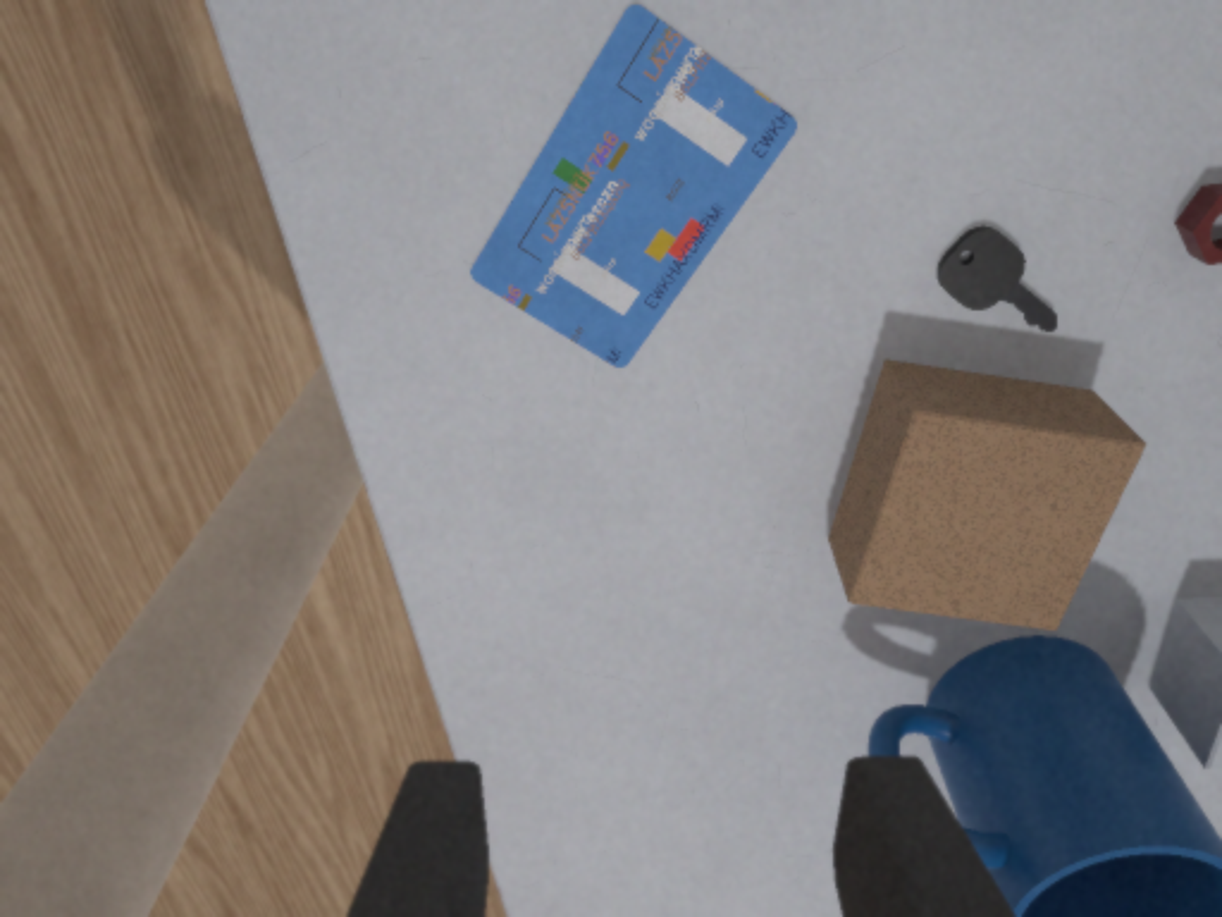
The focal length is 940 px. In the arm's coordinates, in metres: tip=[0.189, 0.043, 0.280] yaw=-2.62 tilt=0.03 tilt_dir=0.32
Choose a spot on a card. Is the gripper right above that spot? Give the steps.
Card: pixel (631, 189)
Going straight down, the gripper lands at: (644, 224)
Error right in the image: about -0.004 m
Error up in the image: about 0.009 m
Image right, in the arm's axes = (cos(yaw), sin(yaw)) = (cos(-2.62), sin(-2.62)) = (-0.867, -0.498)
Image up, in the arm's axes = (-sin(yaw), cos(yaw)) = (0.498, -0.867)
Move = error right * image right + error up * image up = -0.004 * (-0.867, -0.498) + 0.009 * (0.498, -0.867) = (0.008, -0.006) m
New position = tip + move = (0.189, 0.043) + (0.008, -0.006) = (0.197, 0.037) m
Length of the move = sqrt(0.008^2 + (-0.006)^2) = 0.010 m
Lined up (within 0.02 m)? 0.010 < 0.02, so yes
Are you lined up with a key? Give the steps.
Key: pixel (991, 275)
Going straight down, the gripper lands at: (644, 224)
Error right in the image: about 0.097 m
Error up in the image: about -0.013 m
Image right, in the arm's axes = (cos(yaw), sin(yaw)) = (cos(-2.62), sin(-2.62)) = (-0.867, -0.498)
Image up, in the arm's axes = (-sin(yaw), cos(yaw)) = (0.498, -0.867)
Move = error right * image right + error up * image up = 0.097 * (-0.867, -0.498) + (-0.013) * (0.498, -0.867) = (-0.091, -0.037) m
New position = tip + move = (0.189, 0.043) + (-0.091, -0.037) = (0.098, 0.006) m
Length of the move = sqrt((-0.091)^2 + (-0.037)^2) = 0.098 m
Lined up (within 0.02 m)? 0.098 >= 0.02, so no
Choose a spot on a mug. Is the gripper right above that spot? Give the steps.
Mug: pixel (1063, 784)
Going straight down, the gripper lands at: (644, 224)
Error right in the image: about 0.125 m
Error up in the image: about -0.149 m
Image right, in the arm's axes = (cos(yaw), sin(yaw)) = (cos(-2.62), sin(-2.62)) = (-0.867, -0.498)
Image up, in the arm's axes = (-sin(yaw), cos(yaw)) = (0.498, -0.867)
Move = error right * image right + error up * image up = 0.125 * (-0.867, -0.498) + (-0.149) * (0.498, -0.867) = (-0.183, 0.067) m
New position = tip + move = (0.189, 0.043) + (-0.183, 0.067) = (0.006, 0.110) m
Length of the move = sqrt((-0.183)^2 + 0.067^2) = 0.195 m
Lined up (within 0.02 m)? 0.195 >= 0.02, so no
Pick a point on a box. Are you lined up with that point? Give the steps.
Box: pixel (979, 495)
Going straight down, the gripper lands at: (644, 224)
Error right in the image: about 0.093 m
Error up in the image: about -0.066 m
Image right, in the arm's axes = (cos(yaw), sin(yaw)) = (cos(-2.62), sin(-2.62)) = (-0.867, -0.498)
Image up, in the arm's axes = (-sin(yaw), cos(yaw)) = (0.498, -0.867)
Move = error right * image right + error up * image up = 0.093 * (-0.867, -0.498) + (-0.066) * (0.498, -0.867) = (-0.113, 0.011) m
New position = tip + move = (0.189, 0.043) + (-0.113, 0.011) = (0.076, 0.054) m
Length of the move = sqrt((-0.113)^2 + 0.011^2) = 0.114 m
Lined up (within 0.02 m)? 0.114 >= 0.02, so no
